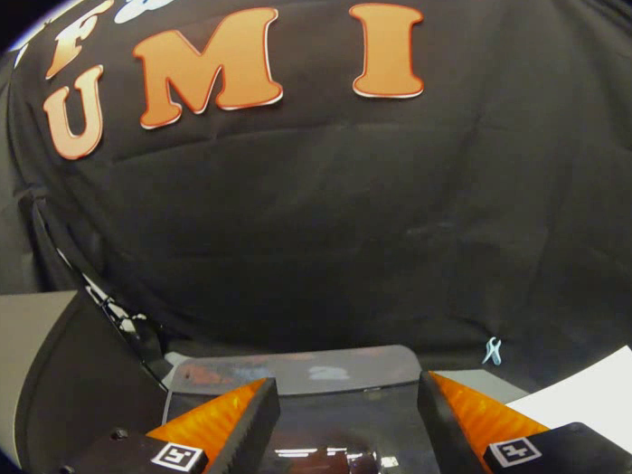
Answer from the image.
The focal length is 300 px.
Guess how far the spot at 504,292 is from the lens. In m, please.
0.870
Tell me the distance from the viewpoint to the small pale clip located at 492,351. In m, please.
1.016
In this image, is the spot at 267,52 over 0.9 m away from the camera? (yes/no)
No
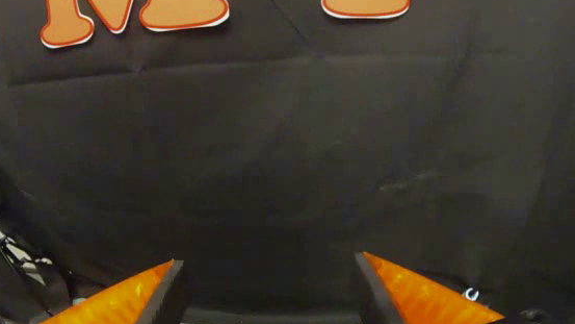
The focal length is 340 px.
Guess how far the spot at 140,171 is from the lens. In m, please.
0.719
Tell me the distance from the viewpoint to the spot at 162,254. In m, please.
0.909
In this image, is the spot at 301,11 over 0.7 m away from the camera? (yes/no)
No
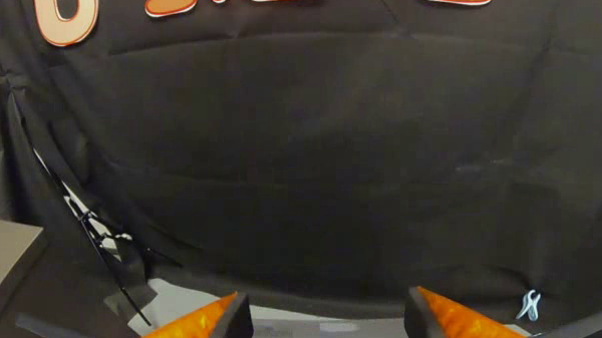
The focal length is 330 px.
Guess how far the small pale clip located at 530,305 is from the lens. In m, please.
0.895
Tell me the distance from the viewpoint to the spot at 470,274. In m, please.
0.924
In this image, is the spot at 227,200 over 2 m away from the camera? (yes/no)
No
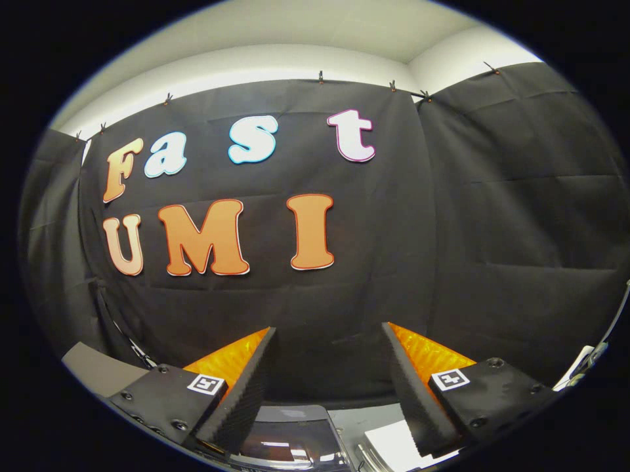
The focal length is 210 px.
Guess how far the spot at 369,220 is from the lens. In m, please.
0.854
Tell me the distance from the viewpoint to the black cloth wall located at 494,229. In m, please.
0.621
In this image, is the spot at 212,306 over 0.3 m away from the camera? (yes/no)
Yes
